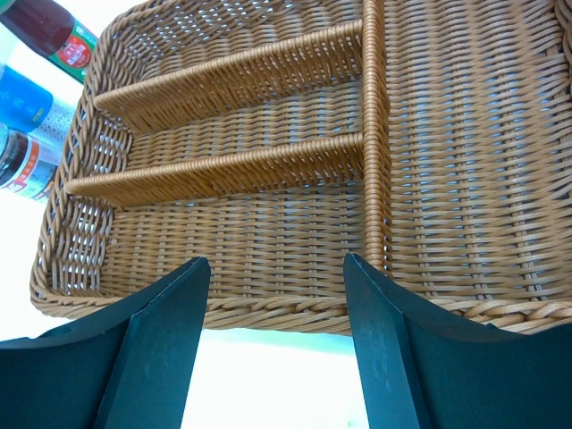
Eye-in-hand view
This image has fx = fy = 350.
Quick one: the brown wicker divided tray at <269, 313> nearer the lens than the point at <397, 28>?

Yes

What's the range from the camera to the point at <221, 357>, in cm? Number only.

25.4

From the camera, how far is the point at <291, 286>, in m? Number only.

0.241

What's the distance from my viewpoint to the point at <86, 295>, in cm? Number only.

29.2

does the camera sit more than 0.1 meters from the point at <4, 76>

Yes

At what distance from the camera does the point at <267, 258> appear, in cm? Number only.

25.5

